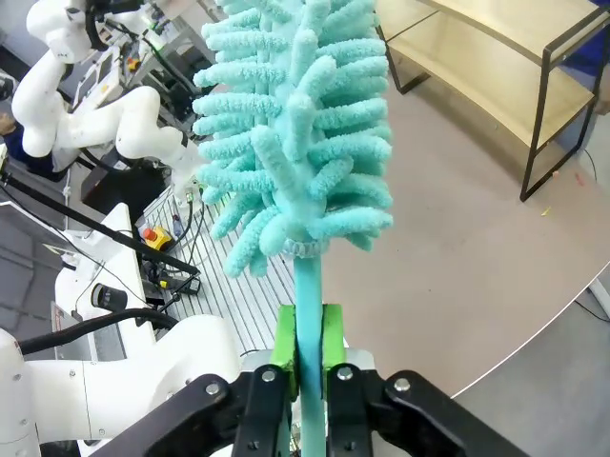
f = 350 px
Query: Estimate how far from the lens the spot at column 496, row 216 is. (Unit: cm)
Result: 58.5
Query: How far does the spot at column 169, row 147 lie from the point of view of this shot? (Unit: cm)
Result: 98.5
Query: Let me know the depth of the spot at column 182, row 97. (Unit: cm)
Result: 253.8
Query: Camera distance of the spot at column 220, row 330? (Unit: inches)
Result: 19.8
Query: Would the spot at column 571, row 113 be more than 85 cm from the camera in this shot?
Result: No.
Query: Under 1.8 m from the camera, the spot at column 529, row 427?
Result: Yes.
